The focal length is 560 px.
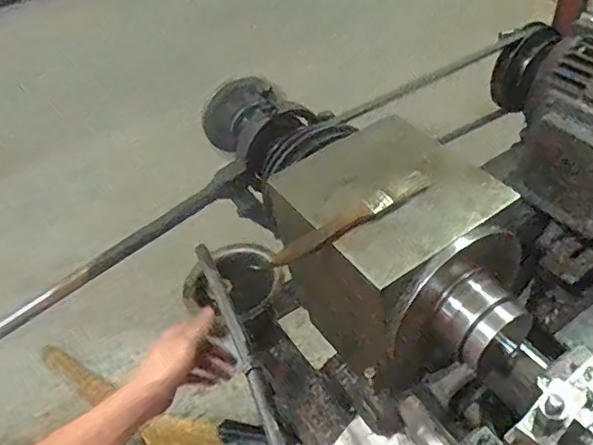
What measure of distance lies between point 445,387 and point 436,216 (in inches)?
7.86

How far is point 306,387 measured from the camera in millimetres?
705

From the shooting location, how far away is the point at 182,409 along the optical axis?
152.7 centimetres

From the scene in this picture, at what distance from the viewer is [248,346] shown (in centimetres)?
75.6

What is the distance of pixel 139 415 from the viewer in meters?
0.56

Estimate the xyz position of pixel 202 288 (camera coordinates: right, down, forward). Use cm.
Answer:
(-12.6, 9.0, 77.8)

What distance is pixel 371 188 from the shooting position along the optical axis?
0.49m

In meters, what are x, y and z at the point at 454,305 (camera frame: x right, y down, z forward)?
(0.128, 0.067, 0.445)

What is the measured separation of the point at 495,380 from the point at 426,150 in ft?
0.81

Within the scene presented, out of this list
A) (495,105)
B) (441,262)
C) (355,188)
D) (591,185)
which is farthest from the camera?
(495,105)

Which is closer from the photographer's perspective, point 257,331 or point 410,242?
point 410,242

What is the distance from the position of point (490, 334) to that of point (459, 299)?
1.45 inches

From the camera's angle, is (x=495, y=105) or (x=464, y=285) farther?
(x=495, y=105)

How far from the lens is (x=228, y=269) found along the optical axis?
0.80 metres

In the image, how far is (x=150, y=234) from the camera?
2.113ft

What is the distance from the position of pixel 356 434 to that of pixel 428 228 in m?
0.29

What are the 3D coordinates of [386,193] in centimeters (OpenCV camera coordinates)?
(7.9, -2.6, 48.2)

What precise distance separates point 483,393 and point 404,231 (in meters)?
0.22

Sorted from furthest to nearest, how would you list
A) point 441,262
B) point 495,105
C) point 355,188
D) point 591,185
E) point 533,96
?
point 495,105 → point 533,96 → point 591,185 → point 355,188 → point 441,262

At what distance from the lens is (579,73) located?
63.4cm

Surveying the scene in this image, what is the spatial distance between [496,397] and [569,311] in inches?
9.48

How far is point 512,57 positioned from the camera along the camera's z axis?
753mm

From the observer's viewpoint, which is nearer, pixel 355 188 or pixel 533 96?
pixel 355 188
